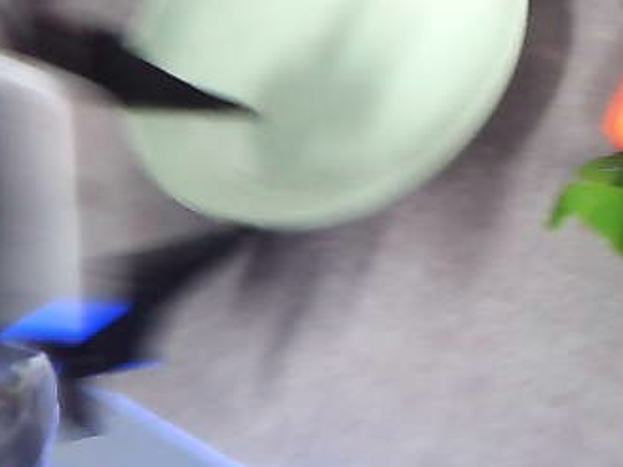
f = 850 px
Operator: Depth of point (282,253) from the viewer?
[1] 20.0 cm [2] 40.4 cm [3] 14.1 cm [4] 28.5 cm
Robot: 2
Operator: I want to know how far point (278,154) is from the camera.
[1] 41.9 cm [2] 20.5 cm
Robot: 1
Operator: How far from the camera would you say point (432,196) is?
[1] 21.2 cm [2] 37.9 cm
Robot: 2
Operator: what is distance of point (521,390) to the camera
[1] 34.1 cm [2] 64.8 cm [3] 123.0 cm [4] 18.0 cm
Robot: 1
Operator: the depth at point (162,416)?
[1] 28.5 cm [2] 40.9 cm [3] 58.7 cm
Robot: 2
